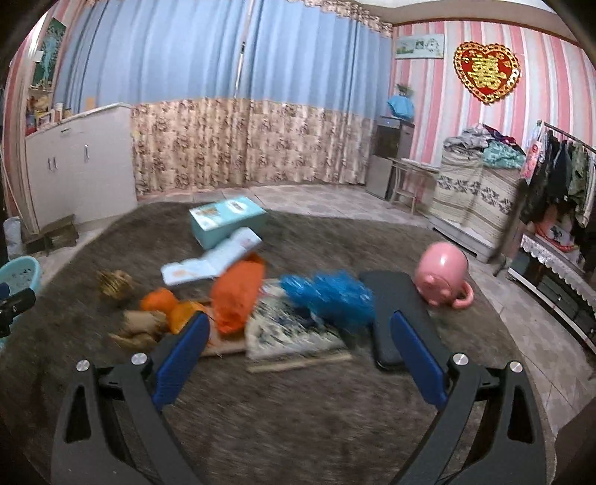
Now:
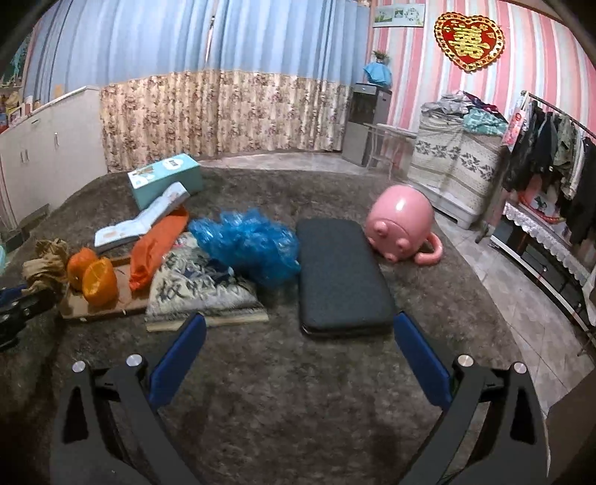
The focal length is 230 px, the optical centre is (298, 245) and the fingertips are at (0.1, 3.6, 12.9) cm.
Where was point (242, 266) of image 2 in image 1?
[330, 316]
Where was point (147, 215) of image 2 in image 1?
[217, 258]
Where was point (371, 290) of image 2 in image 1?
[424, 333]
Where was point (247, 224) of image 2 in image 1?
[339, 283]
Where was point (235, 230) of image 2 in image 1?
[333, 289]
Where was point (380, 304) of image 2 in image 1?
[432, 345]
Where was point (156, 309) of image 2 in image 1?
[259, 353]
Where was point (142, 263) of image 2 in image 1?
[235, 310]
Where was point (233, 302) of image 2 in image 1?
[326, 345]
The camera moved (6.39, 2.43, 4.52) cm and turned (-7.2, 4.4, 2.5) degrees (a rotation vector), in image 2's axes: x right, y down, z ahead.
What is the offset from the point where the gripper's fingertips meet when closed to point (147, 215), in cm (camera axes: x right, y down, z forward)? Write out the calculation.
Same point in image 1: (217, 258)
Lens distortion: too large to triangulate
Estimated depth ≈ 25.8 cm
Right of the camera ≈ -20.1 cm
Down from the camera ≈ -3.9 cm
From the fingertips = (right, down, depth) - fingertips = (-20.1, -3.9, 25.8) - (0.1, 3.6, 12.9) = (-20.2, -7.5, 12.9) cm
Between the fingers? no
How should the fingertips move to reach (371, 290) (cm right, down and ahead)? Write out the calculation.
Same point in image 1: (424, 333)
Lens distortion: too large to triangulate
Estimated depth ≈ 19.0 cm
Right of the camera ≈ 6.4 cm
Down from the camera ≈ 3.9 cm
From the fingertips = (right, down, depth) - fingertips = (6.4, 3.9, 19.0) - (0.1, 3.6, 12.9) = (6.3, 0.3, 6.1) cm
Between the fingers? no
